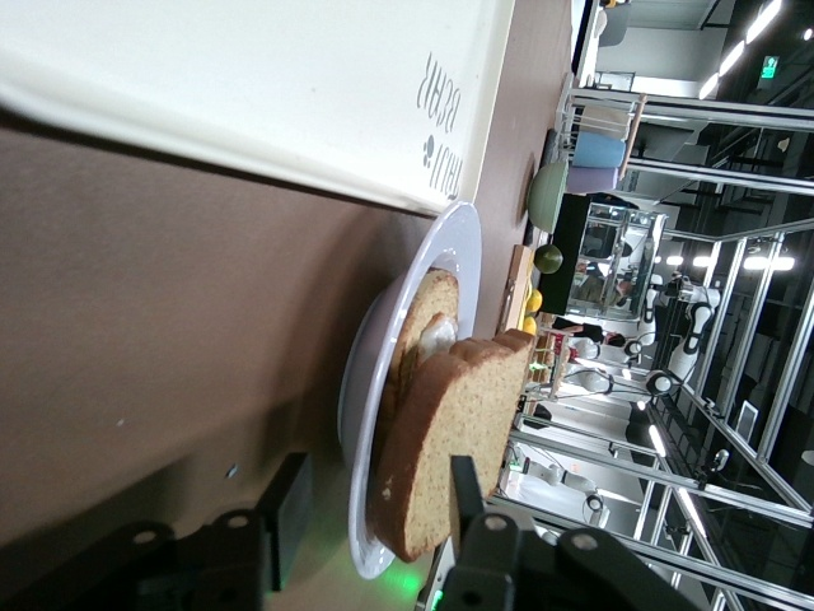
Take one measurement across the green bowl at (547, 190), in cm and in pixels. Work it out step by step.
Physical span ≈ 11.5 cm
Edges: (537, 226), (553, 164)
Apparent span = √((553 - 537)² + (226 - 164)²) = 64 px
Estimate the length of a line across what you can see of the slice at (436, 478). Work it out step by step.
Physical span ≈ 11.1 cm
Edges: (414, 559), (474, 340)
Apparent span = √((474 - 414)² + (559 - 340)²) = 227 px
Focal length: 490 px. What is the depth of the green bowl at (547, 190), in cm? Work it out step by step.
Distance from the camera = focal length × physical span / apparent span = 490 × 11.5 / 64 = 88.0 cm
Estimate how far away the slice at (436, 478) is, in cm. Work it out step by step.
Distance from the camera = focal length × physical span / apparent span = 490 × 11.1 / 227 = 24.0 cm
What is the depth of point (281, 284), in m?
0.175
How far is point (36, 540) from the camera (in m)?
0.104
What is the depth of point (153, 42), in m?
0.103
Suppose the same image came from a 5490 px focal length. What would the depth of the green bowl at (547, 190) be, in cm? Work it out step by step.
Distance from the camera = focal length × physical span / apparent span = 5490 × 11.5 / 64 = 986.5 cm
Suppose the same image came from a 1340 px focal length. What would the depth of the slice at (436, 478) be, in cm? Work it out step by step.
Distance from the camera = focal length × physical span / apparent span = 1340 × 11.1 / 227 = 65.5 cm
